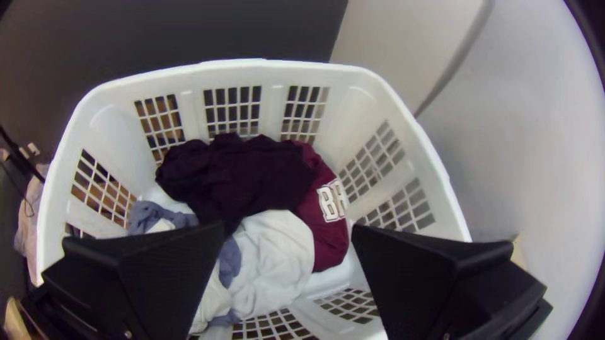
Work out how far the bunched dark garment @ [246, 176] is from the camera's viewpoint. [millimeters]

369 millimeters

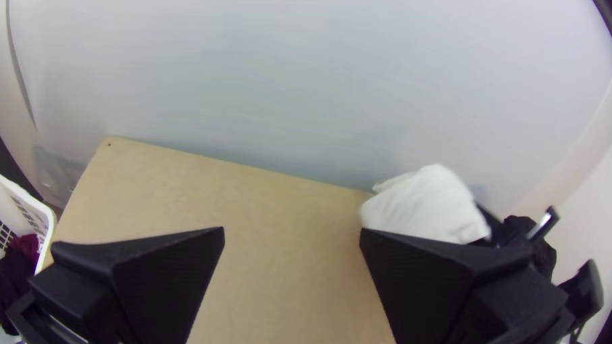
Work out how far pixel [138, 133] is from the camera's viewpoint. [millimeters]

396 millimeters

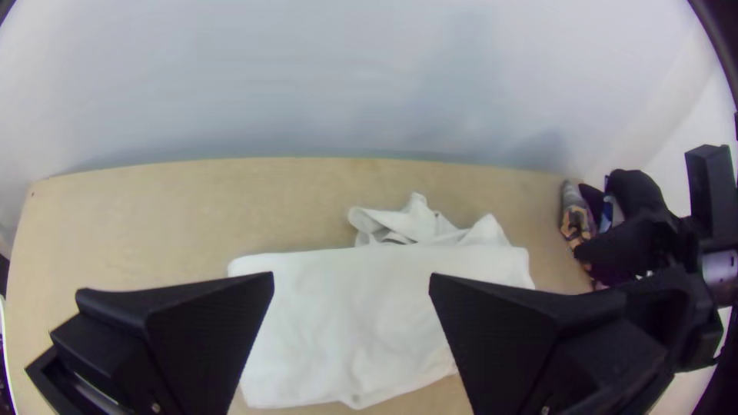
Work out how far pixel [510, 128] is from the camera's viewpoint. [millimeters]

397 millimeters

